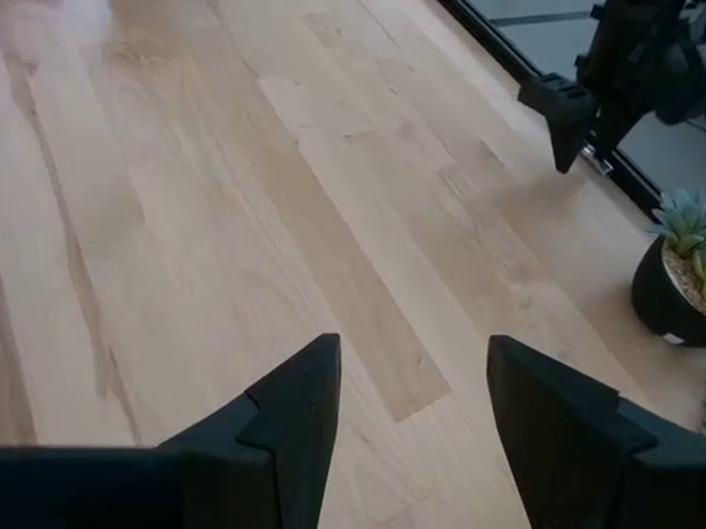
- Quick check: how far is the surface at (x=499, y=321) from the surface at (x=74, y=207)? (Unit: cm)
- 32.6 cm
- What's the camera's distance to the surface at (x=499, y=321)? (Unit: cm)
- 36.4 cm
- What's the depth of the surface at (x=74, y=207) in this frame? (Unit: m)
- 0.350 m
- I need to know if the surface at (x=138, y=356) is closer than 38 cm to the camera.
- Yep
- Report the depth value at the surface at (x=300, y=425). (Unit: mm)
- 68 mm
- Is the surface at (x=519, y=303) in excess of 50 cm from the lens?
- Nope
